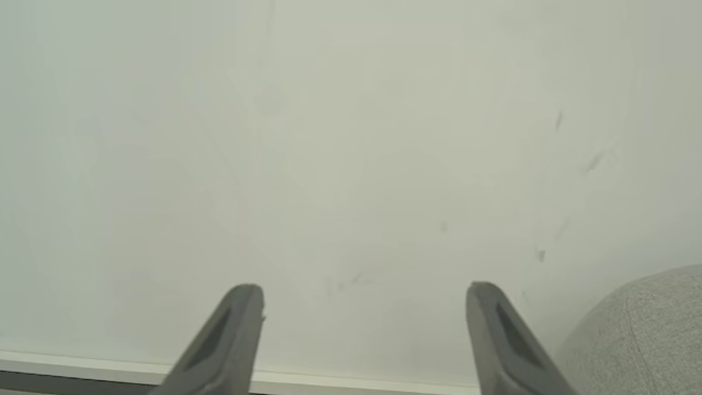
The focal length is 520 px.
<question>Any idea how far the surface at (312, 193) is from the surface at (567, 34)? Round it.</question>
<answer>Approx. 25 cm</answer>
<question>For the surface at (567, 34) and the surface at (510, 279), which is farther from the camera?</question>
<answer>The surface at (510, 279)</answer>
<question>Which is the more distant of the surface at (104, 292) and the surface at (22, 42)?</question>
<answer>The surface at (104, 292)</answer>
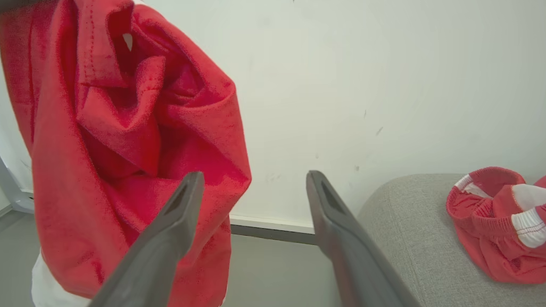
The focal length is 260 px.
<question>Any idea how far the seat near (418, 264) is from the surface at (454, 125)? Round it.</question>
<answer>Approx. 34 cm</answer>
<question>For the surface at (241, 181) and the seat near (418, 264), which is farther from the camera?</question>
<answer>The seat near (418, 264)</answer>
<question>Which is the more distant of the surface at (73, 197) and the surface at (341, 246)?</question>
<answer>The surface at (73, 197)</answer>
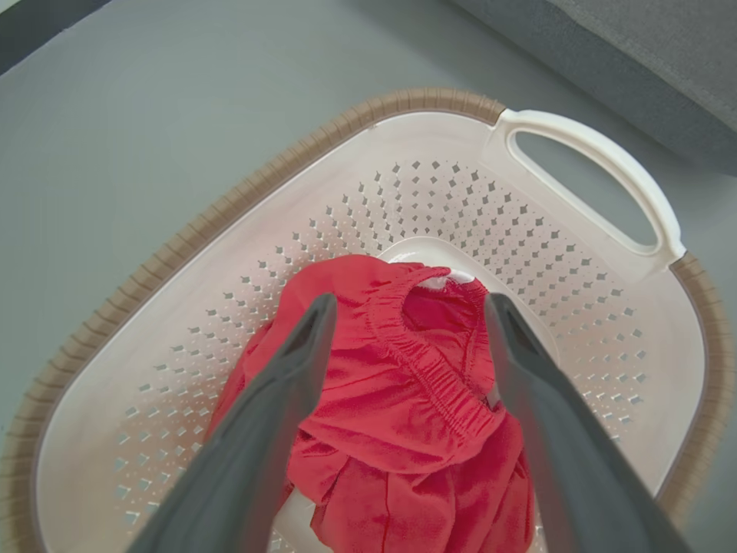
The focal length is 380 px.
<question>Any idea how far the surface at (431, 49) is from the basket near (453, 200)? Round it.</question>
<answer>Approx. 22 cm</answer>
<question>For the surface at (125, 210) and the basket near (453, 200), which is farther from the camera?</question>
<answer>The surface at (125, 210)</answer>
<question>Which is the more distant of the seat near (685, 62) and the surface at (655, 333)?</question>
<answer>The seat near (685, 62)</answer>
